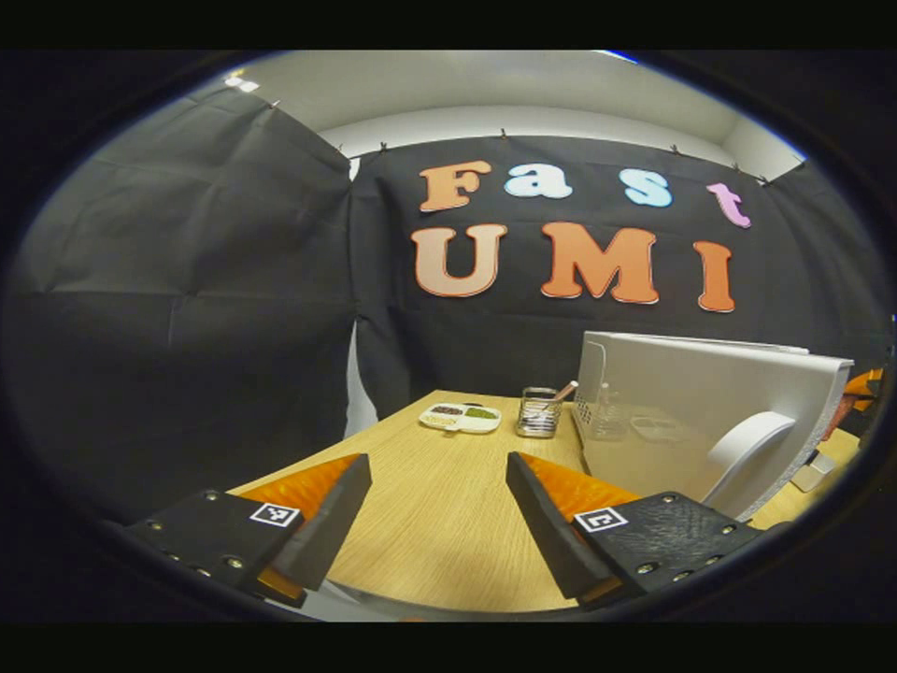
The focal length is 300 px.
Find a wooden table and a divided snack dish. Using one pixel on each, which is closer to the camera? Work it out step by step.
Wooden table: pixel (436, 551), depth ~ 23.9 cm
Divided snack dish: pixel (460, 418), depth ~ 66.8 cm
Compare the depths: 23.9 < 66.8
Answer: wooden table
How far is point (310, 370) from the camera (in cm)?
96.8
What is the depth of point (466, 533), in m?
0.274
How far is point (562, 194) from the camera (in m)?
0.847
